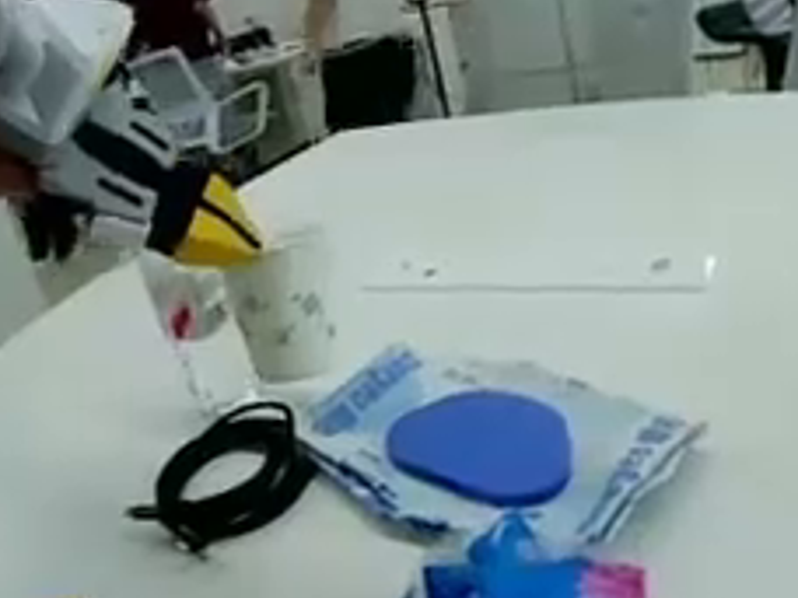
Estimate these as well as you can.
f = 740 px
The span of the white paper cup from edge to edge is 2.3 inches.
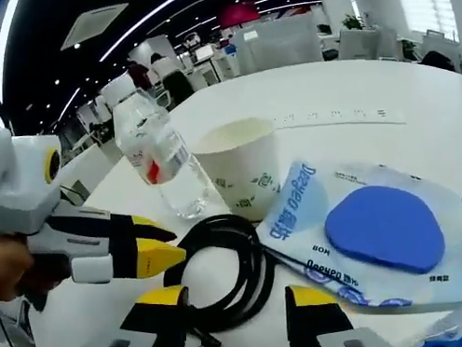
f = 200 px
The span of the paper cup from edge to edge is 2.7 inches.
